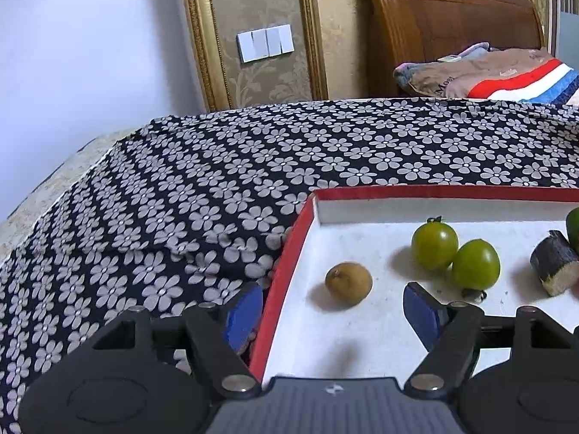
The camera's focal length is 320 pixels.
Prompt: In the picture, would the longan be moved right or left to get to the tray located at 466,194?
Response: Right

Prompt: Do you think the longan is too wide for the gripper fingers if they open to 10 millimetres? True or false?
Response: True

Prompt: Judging by the image, which way, down or up, should the tray located at 466,194 go to reach the longan?
Response: Down

